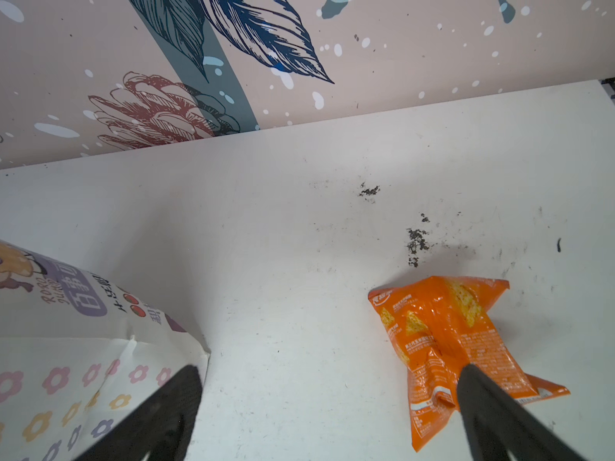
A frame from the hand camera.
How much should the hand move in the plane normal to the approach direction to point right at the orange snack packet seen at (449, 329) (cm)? right: 10.5 and down: 8.6
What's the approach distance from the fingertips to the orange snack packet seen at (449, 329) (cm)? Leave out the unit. 10.0
